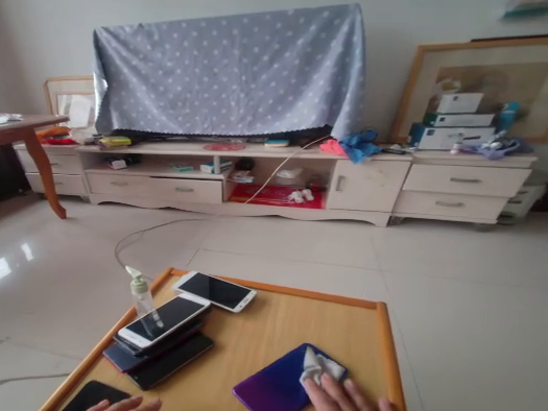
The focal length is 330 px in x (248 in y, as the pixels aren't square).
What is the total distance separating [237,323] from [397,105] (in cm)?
189.3

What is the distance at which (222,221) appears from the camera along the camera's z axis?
5.858ft

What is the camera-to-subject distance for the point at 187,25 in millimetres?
1686

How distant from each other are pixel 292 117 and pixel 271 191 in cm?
57.6

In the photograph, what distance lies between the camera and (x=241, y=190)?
2.141 meters

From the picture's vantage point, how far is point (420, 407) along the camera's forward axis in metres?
0.921

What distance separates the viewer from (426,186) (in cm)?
193.2

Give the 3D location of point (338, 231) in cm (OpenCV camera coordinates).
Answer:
(32.0, 19.0, 190.5)

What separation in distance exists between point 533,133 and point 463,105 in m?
0.502

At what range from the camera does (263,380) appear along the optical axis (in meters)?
0.441

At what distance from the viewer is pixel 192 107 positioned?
1874 mm

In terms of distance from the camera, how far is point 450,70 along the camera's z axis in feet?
6.490

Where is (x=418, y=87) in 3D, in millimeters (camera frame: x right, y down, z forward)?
(692, -787, 2002)

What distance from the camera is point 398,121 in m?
2.064

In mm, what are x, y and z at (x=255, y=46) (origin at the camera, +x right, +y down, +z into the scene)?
(-114, -1025, 1738)
